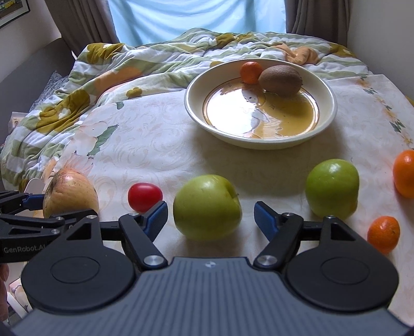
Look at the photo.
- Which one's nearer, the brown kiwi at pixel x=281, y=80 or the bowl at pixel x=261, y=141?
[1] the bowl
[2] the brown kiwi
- [1] the bowl
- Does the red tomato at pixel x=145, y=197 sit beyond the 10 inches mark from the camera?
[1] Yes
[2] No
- [2] No
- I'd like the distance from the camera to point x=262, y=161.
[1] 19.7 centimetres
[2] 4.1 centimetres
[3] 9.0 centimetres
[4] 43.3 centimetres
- [1] 19.7 centimetres
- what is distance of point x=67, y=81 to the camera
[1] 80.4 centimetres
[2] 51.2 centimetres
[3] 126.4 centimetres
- [1] 80.4 centimetres
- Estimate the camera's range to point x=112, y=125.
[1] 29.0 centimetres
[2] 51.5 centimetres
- [1] 29.0 centimetres
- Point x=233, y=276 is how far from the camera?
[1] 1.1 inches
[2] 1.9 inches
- [2] 1.9 inches
